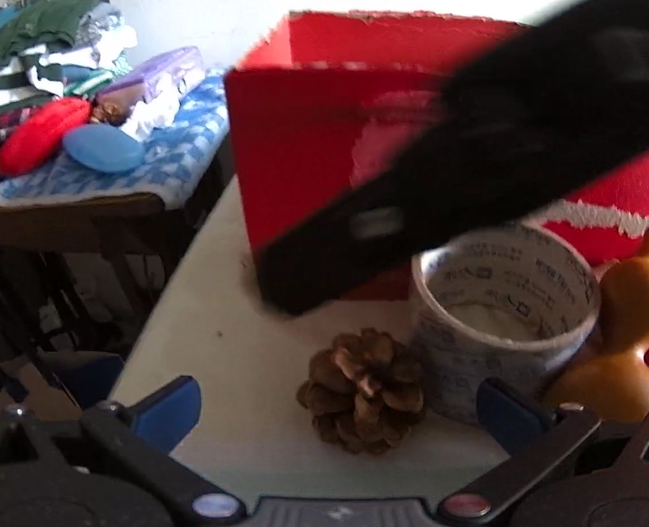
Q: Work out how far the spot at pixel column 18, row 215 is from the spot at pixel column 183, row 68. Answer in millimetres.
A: 314 mm
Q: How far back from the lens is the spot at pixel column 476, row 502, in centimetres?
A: 5.8 cm
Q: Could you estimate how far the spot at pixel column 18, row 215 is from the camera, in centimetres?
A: 40.5 cm
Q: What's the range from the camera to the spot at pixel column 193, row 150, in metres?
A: 0.441 m
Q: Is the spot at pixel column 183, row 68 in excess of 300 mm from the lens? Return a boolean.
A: true
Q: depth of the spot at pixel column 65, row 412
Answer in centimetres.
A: 64.7 cm
